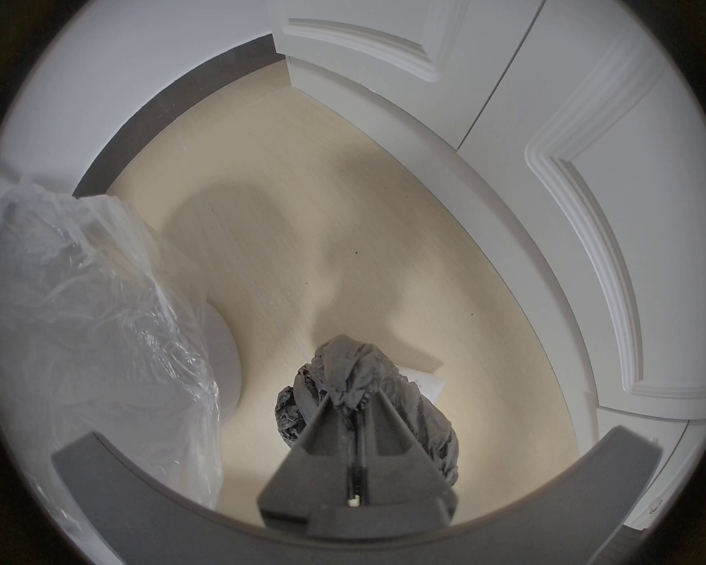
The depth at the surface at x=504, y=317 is 219 millimetres.
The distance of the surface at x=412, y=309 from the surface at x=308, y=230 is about 158 millimetres.
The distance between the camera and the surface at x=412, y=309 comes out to 217 millimetres.
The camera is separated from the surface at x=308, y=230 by 230 millimetres.
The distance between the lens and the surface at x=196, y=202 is 232 millimetres.
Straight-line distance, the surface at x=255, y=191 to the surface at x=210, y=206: 77 millimetres.
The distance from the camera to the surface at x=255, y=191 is 238 millimetres.
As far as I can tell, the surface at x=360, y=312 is 215 millimetres from the camera.
